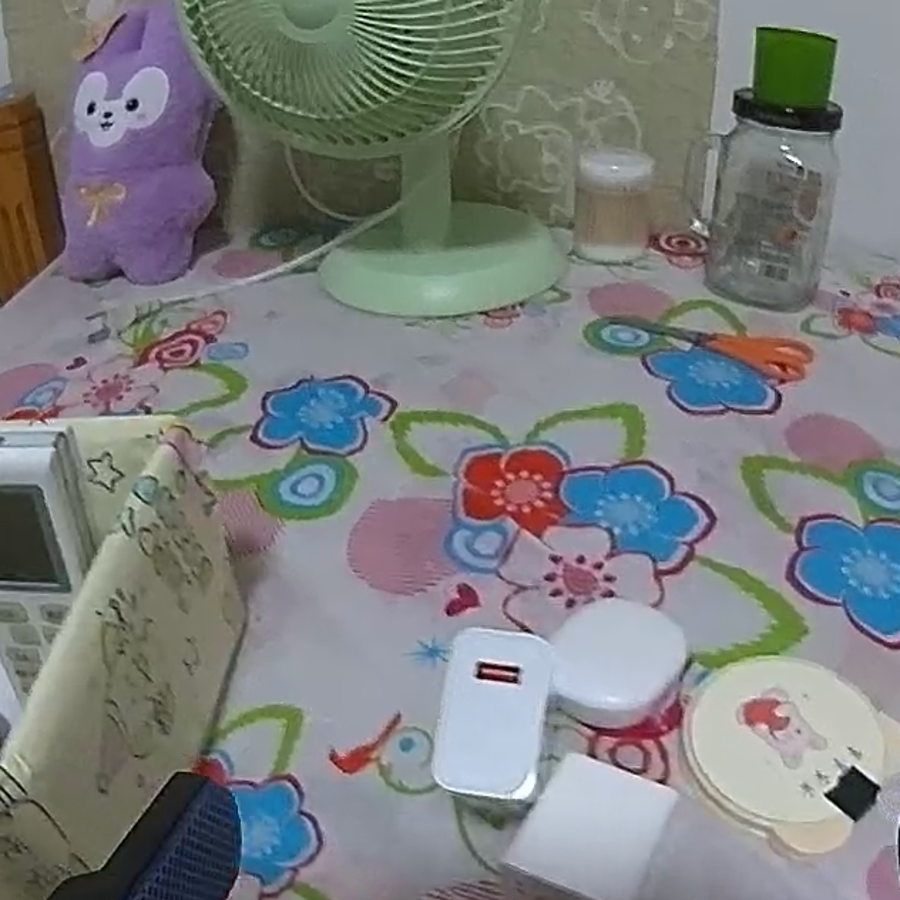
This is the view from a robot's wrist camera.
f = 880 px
Q1. After turning this image 90 degrees to the left, is the purple plush in the top or bottom half?
A1. Bottom.

Q2. Seen by the camera, which item is not farther right, the purple plush or the cream round disc?
A2. The purple plush.

Q3. If the wrist camera were aimed at the white charger, which way should it pan to aim at the cream round disc, right or left?
A3. Right.

Q4. If we cropped this photo down to only its right half, would the part of the swab tub @ <614, 207> still be in it?
A4. Yes.

